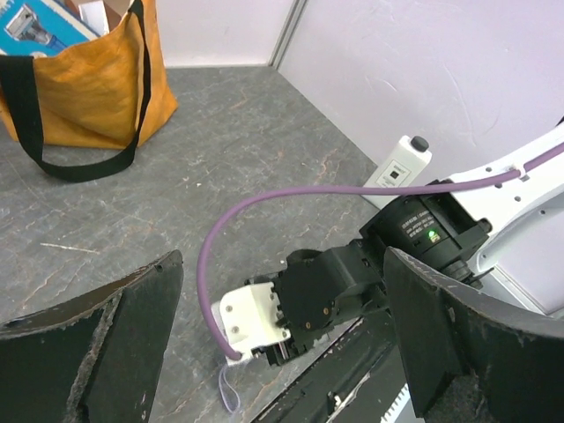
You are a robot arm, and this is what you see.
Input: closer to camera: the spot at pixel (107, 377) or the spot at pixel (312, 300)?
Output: the spot at pixel (107, 377)
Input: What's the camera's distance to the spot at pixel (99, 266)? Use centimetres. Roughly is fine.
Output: approximately 45 centimetres
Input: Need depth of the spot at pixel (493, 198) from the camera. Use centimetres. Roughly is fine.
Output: approximately 29 centimetres
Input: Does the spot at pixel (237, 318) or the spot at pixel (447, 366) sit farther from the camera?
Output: the spot at pixel (237, 318)
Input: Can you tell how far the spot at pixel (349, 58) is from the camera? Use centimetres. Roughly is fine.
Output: approximately 93 centimetres
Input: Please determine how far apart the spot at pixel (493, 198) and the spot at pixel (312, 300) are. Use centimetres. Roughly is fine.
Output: approximately 17 centimetres
